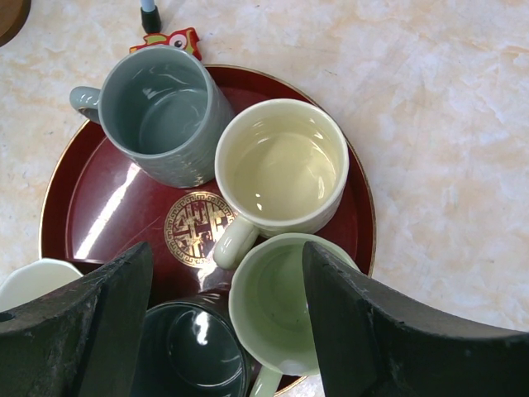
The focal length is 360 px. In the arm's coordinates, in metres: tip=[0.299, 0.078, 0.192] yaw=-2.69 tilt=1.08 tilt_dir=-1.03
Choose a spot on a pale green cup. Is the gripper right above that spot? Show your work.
Pale green cup: pixel (269, 312)
Where the gripper would land: (250, 258)
Error right in the image ≈ 0.010 m
Error up in the image ≈ -0.036 m
Image right, in the arm's axes = (cos(yaw), sin(yaw)) = (cos(-2.69), sin(-2.69)) = (-0.900, -0.436)
Image up, in the arm's axes = (-sin(yaw), cos(yaw)) = (0.436, -0.900)
Move = error right * image right + error up * image up = 0.010 * (-0.900, -0.436) + (-0.036) * (0.436, -0.900) = (-0.025, 0.028) m
Target = tip + move = (0.299, 0.078) + (-0.025, 0.028) = (0.274, 0.106) m
Distance to move = sqrt((-0.025)^2 + 0.028^2) = 0.038 m
Lined up (within 0.02 m)? 0.038 >= 0.02, so no
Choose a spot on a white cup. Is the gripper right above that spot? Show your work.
White cup: pixel (45, 275)
Where the gripper would land: (250, 258)
Error right in the image ≈ -0.132 m
Error up in the image ≈ -0.011 m
Image right, in the arm's axes = (cos(yaw), sin(yaw)) = (cos(-2.69), sin(-2.69)) = (-0.900, -0.436)
Image up, in the arm's axes = (-sin(yaw), cos(yaw)) = (0.436, -0.900)
Move = error right * image right + error up * image up = -0.132 * (-0.900, -0.436) + (-0.011) * (0.436, -0.900) = (0.114, 0.067) m
Target = tip + move = (0.299, 0.078) + (0.114, 0.067) = (0.413, 0.145) m
Distance to move = sqrt(0.114^2 + 0.067^2) = 0.132 m
Lined up (within 0.02 m)? 0.132 >= 0.02, so no
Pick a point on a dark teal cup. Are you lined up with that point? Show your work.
Dark teal cup: pixel (193, 360)
Where the gripper would land: (250, 258)
Error right in the image ≈ -0.058 m
Error up in the image ≈ -0.082 m
Image right, in the arm's axes = (cos(yaw), sin(yaw)) = (cos(-2.69), sin(-2.69)) = (-0.900, -0.436)
Image up, in the arm's axes = (-sin(yaw), cos(yaw)) = (0.436, -0.900)
Move = error right * image right + error up * image up = -0.058 * (-0.900, -0.436) + (-0.082) * (0.436, -0.900) = (0.016, 0.099) m
Target = tip + move = (0.299, 0.078) + (0.016, 0.099) = (0.315, 0.177) m
Distance to move = sqrt(0.016^2 + 0.099^2) = 0.100 m
Lined up (within 0.02 m)? 0.100 >= 0.02, so no
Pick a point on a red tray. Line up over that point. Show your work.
Red tray: pixel (111, 210)
Where the gripper would land: (250, 258)
Error right in the image ≈ -0.148 m
Error up in the image ≈ 0.052 m
Image right, in the arm's axes = (cos(yaw), sin(yaw)) = (cos(-2.69), sin(-2.69)) = (-0.900, -0.436)
Image up, in the arm's axes = (-sin(yaw), cos(yaw)) = (0.436, -0.900)
Move = error right * image right + error up * image up = -0.148 * (-0.900, -0.436) + 0.052 * (0.436, -0.900) = (0.156, 0.018) m
Target = tip + move = (0.299, 0.078) + (0.156, 0.018) = (0.455, 0.096) m
Distance to move = sqrt(0.156^2 + 0.018^2) = 0.157 m
Lined up to begin with (within 0.02 m)? 0.157 >= 0.02, so no
